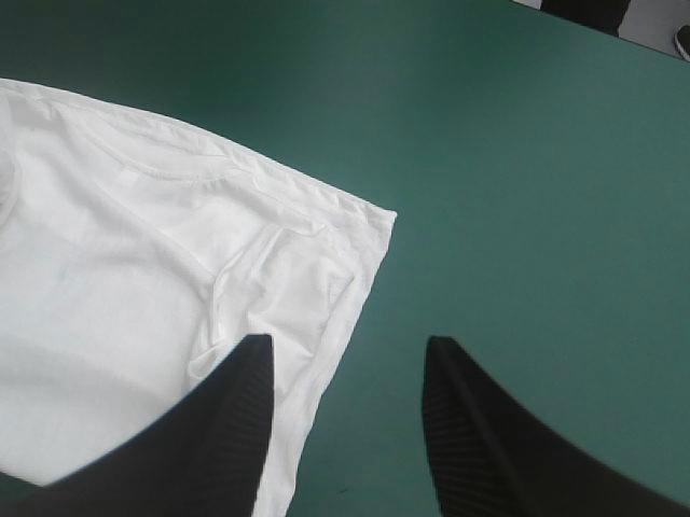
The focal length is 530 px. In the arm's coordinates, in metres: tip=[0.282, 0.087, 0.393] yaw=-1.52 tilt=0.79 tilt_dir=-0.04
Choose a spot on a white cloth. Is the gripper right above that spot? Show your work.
White cloth: at (159, 242)
Where the gripper would land: (302, 444)
Gap right in the picture ≈ -0.127 m
Gap up in the picture ≈ 0.154 m
Picture right, in the arm's axes = (cos(yaw), sin(yaw)) = (cos(-1.52), sin(-1.52)) = (0.051, -0.999)
Picture up, in the arm's axes = (-sin(yaw), cos(yaw)) = (0.999, 0.051)
Move = gap right × picture right + gap up × picture up = -0.127 × (0.051, -0.999) + 0.154 × (0.999, 0.051) = (0.147, 0.135) m
Target = tip + move = (0.282, 0.087) + (0.147, 0.135) = (0.429, 0.222) m
Distance to move = √(0.147² + 0.135²) = 0.200 m
Lined up (within 0.02 m)? 0.200 ≥ 0.02, so no
